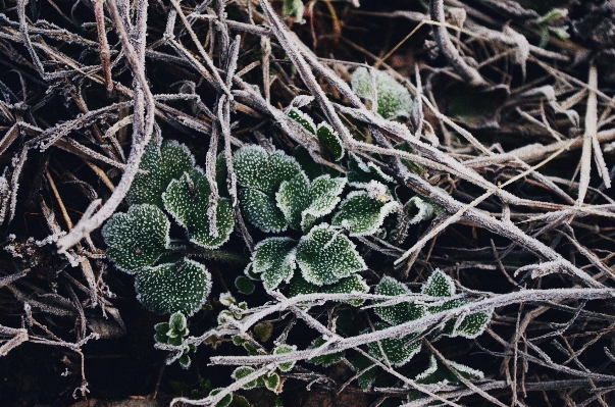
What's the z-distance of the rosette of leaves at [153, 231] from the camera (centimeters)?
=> Maybe 27.4 cm.
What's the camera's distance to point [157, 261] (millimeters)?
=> Somewhere near 281 mm.
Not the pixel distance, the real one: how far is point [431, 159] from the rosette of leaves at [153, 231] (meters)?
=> About 0.106 m.
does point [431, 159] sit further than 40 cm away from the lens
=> nope
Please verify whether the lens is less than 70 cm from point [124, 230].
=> yep
